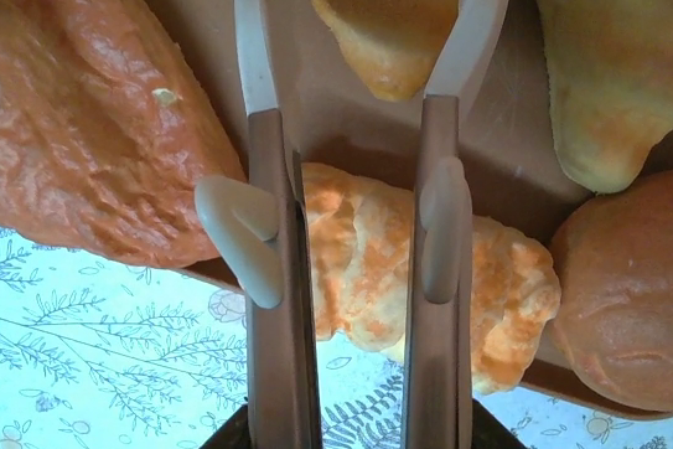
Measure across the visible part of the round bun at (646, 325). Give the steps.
Physical span ≈ 8.5 cm
Endpoints: (646, 177), (646, 409)
Span in pixels = 409 - 177 = 232 px
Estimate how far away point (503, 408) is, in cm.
22.7
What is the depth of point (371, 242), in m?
0.152
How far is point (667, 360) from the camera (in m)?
0.160
